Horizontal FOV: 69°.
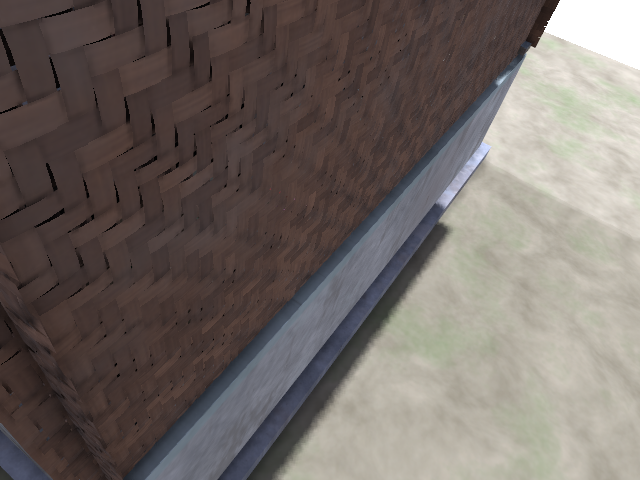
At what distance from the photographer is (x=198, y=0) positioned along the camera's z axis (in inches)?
19.41

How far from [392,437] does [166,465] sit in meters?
1.18

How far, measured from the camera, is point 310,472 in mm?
1864

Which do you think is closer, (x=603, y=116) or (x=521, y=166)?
(x=521, y=166)

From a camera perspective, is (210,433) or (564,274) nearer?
(210,433)

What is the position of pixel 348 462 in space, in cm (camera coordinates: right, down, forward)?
(11.7, 91.3, 191.3)

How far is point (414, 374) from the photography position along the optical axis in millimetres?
2230

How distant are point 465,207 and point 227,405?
7.574ft

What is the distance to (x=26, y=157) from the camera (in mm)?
420

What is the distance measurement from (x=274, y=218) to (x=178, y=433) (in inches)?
22.45

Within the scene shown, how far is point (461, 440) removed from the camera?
2053 mm

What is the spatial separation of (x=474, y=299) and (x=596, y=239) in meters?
1.17

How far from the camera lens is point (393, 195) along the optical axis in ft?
5.93

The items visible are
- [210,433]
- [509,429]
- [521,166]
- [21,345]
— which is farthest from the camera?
[521,166]

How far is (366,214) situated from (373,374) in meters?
0.89

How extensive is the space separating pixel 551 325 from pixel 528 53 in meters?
3.60

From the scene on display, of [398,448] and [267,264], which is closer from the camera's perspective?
[267,264]

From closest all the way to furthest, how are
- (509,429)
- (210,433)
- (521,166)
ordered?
1. (210,433)
2. (509,429)
3. (521,166)

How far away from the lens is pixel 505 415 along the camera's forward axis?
2.17 m

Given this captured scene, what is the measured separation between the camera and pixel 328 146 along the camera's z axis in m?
1.02

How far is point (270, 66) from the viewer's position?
0.67m

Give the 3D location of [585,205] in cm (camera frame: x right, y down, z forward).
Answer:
(190.9, -24.8, 335.3)

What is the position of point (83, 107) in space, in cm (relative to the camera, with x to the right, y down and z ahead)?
(-22.5, -12.6, 44.3)
